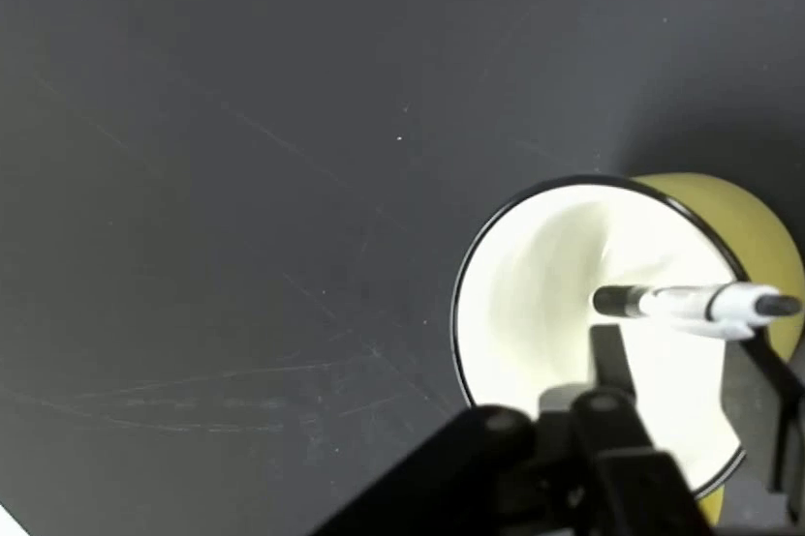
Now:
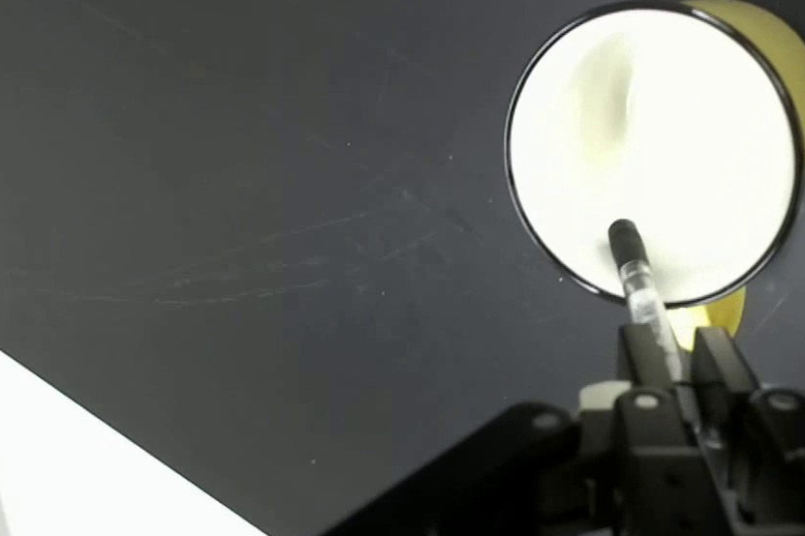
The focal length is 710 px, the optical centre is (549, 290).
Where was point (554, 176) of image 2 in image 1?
[514, 382]
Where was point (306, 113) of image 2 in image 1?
[285, 256]
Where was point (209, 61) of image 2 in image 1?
[199, 192]
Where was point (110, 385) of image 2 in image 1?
[45, 497]
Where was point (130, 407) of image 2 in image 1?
[60, 524]
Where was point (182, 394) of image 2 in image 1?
[116, 519]
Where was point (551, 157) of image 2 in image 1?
[513, 362]
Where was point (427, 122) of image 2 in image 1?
[404, 284]
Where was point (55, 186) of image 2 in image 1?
[30, 287]
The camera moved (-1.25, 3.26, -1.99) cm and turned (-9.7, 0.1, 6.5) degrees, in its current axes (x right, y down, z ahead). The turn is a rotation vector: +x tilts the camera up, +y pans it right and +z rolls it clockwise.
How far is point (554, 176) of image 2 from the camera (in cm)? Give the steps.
Match in image 1: (514, 382)
Lens distortion: small
With the camera's turn undone = (514, 382) rotated by (9.7, -0.1, -6.5) degrees = (517, 265)
Parallax in y = 265 - 176 = 89 px
Pixels from centre = 265 - 290 = -25 px
Depth = (focal length * move down - pixels from centre * move ahead) / parallax = (710 * 3.26 - (-25) * (-1.99)) / 89 = (2314.6 - 49.75) / 89 = 2264.85 / 89 = 25.4 cm
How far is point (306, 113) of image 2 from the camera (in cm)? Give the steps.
Match in image 1: (285, 256)
Lens distortion: small
With the camera's turn undone = (285, 256) rotated by (9.7, -0.1, -6.5) degrees = (269, 165)
Parallax in y = 165 - 113 = 52 px
Pixels from centre = 165 - 290 = -125 px
Depth = (focal length * move down - pixels from centre * move ahead) / parallax = (710 * 3.26 - (-125) * (-1.99)) / 52 = (2314.6 - 248.75) / 52 = 2065.85 / 52 = 39.7 cm
